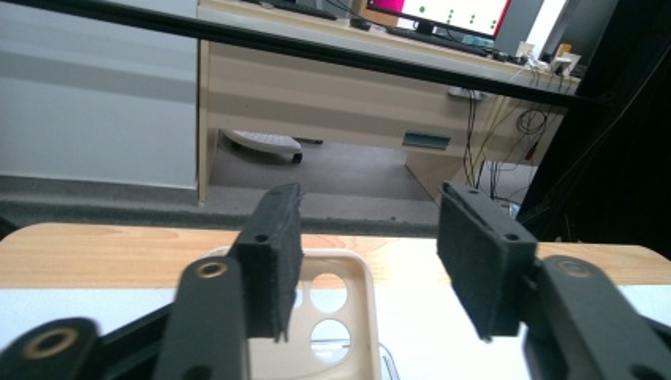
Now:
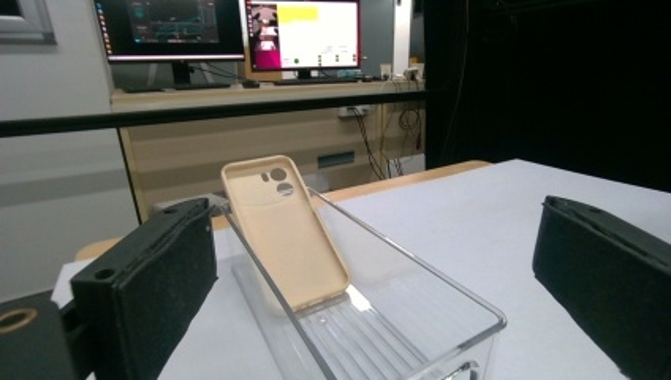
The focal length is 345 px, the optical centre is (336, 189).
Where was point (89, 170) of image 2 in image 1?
[159, 73]
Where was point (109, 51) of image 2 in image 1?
out of view
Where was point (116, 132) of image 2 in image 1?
[196, 41]
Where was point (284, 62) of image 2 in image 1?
[406, 6]
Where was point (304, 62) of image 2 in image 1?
[430, 13]
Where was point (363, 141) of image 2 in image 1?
[465, 130]
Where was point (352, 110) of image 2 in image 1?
[467, 90]
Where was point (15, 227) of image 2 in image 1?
[78, 110]
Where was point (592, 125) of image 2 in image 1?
out of view
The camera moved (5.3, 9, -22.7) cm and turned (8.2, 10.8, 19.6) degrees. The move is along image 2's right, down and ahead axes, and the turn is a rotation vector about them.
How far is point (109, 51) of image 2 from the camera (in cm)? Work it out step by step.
In image 1: out of view, so can't triangulate
Depth by eye ~ 148.3 cm
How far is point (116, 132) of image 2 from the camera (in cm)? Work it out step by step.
In image 1: (196, 41)
Lens distortion: small
Corrected for the turn = (196, 41) rotated by (-8.2, -10.8, -19.6) degrees = (84, 152)
Shift in x = 84 - 116 = -32 px
Pixels from centre = 84 - 336 = -252 px
Depth = (focal length * move right - pixels from centre * move ahead) / shift = (345 * 5.3 - (-252) * (-22.7)) / (-32) = (1828.5 - 5720.4) / (-32) = -3891.9 / (-32) = 121.6 cm
